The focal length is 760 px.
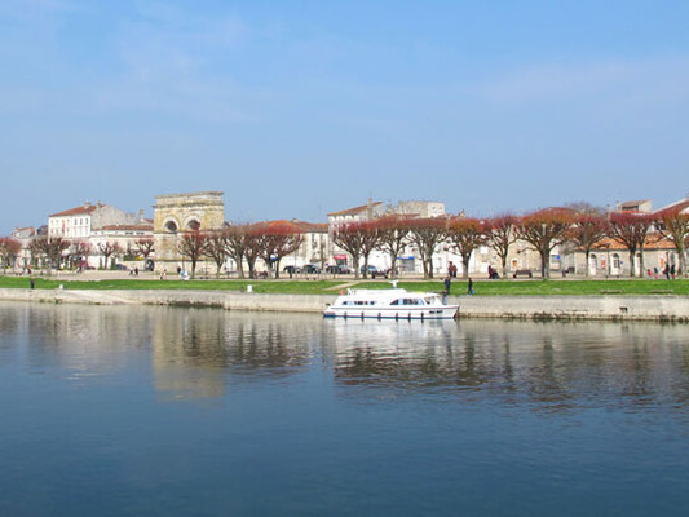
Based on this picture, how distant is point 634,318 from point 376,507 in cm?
3299

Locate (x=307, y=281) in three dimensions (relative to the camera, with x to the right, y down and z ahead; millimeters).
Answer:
(-3185, 1933, 64670)

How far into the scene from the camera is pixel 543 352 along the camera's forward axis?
31.7m

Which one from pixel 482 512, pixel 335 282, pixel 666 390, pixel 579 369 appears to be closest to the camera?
pixel 482 512

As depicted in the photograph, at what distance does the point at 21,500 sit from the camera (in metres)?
14.7

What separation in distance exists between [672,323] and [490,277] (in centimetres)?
1927

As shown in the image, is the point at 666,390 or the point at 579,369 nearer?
the point at 666,390

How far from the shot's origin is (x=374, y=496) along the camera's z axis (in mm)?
14450

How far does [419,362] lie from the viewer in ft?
98.3

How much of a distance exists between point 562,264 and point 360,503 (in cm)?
6857

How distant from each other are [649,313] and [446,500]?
1264 inches

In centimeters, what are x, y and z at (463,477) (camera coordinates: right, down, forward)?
(244, 450, 1542)

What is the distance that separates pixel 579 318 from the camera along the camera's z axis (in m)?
43.9

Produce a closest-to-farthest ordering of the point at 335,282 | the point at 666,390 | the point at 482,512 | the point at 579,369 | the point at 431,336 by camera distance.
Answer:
the point at 482,512 < the point at 666,390 < the point at 579,369 < the point at 431,336 < the point at 335,282

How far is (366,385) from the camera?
25181mm

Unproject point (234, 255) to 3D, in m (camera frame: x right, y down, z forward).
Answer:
(-10.80, -0.32, 74.99)

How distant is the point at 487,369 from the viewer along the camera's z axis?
27789 mm

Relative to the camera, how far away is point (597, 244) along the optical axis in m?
69.8

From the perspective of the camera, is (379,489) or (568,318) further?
(568,318)

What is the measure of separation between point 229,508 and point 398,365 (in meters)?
15.9

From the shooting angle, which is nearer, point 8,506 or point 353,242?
point 8,506

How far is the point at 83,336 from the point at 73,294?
2909cm

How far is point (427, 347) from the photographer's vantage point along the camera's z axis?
34885 millimetres
